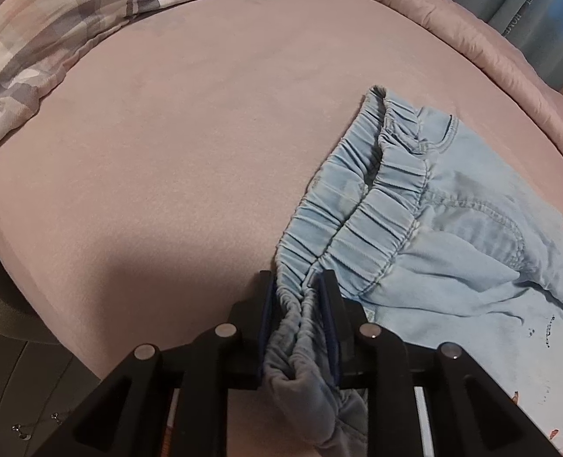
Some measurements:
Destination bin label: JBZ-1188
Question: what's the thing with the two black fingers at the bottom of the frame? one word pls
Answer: Gripper

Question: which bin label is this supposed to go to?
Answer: JBZ-1188

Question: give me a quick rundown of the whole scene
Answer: A black two-fingered gripper is at the bottom of the view, with a light blue garment with a gathered elastic waist bunched between its fingers. The garment lies on a smooth pinkish-beige surface. A plaid cloth shows in the top left corner.

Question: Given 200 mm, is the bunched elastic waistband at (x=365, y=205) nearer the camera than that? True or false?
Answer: true

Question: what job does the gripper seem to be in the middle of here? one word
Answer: Folding

